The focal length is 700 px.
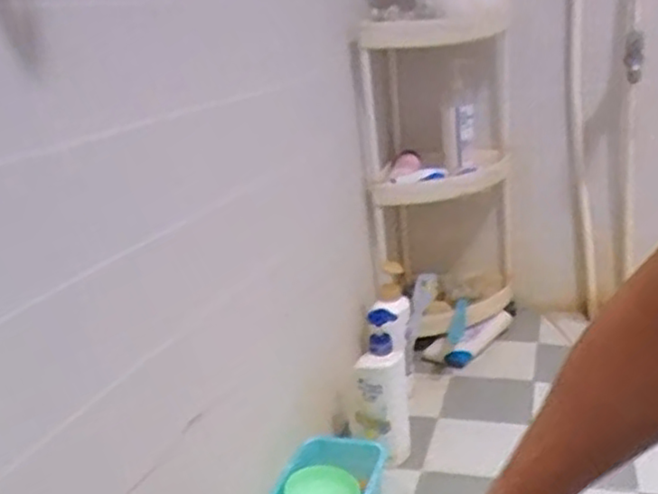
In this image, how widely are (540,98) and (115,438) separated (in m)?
1.13

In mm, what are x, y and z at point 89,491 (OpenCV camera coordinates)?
(-194, 199, 564)

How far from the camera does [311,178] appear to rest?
106.4cm

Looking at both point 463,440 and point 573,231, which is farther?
point 573,231

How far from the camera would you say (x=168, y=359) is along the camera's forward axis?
680mm

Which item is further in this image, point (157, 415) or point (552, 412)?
point (157, 415)

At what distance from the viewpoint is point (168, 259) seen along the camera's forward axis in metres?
0.68

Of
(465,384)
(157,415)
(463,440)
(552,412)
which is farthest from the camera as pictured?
(465,384)

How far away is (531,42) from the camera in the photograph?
4.594 feet

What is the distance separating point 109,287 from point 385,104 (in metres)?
1.00

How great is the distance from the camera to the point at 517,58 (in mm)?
1410

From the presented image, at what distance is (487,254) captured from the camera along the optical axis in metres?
1.58

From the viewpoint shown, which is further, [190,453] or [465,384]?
[465,384]

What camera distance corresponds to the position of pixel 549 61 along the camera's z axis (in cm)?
141.0

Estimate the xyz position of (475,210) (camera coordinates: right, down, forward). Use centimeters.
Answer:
(32.9, -8.2, 156.9)

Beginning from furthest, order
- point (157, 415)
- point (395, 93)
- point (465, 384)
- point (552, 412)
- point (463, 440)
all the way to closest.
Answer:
point (395, 93), point (465, 384), point (463, 440), point (157, 415), point (552, 412)

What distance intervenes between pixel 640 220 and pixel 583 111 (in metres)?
0.26

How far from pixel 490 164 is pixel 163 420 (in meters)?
0.94

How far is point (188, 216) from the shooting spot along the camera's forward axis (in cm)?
70.6

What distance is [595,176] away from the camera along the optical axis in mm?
1442

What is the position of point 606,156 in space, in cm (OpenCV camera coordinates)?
(56.6, -18.3, 142.9)

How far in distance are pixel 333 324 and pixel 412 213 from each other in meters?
0.45

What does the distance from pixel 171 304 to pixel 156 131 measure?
169 millimetres
